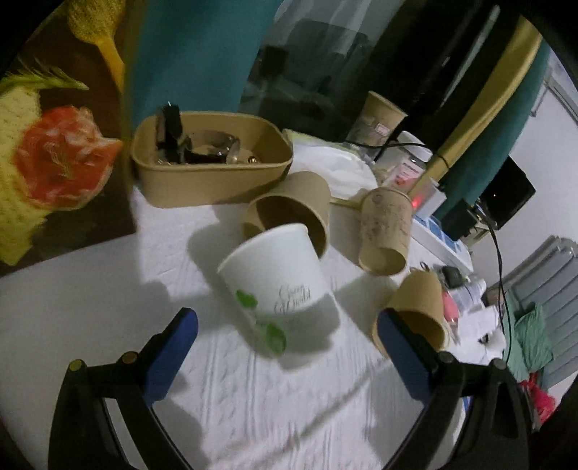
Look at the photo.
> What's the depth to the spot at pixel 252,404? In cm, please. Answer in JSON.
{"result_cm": 13.1}
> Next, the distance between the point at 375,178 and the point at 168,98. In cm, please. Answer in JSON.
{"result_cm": 28.4}
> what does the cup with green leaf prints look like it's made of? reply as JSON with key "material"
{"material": "paper"}
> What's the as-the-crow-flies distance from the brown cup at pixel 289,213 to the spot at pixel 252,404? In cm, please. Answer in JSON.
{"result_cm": 17.1}
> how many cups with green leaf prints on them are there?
just one
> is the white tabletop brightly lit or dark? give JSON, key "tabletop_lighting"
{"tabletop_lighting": "brightly lit"}
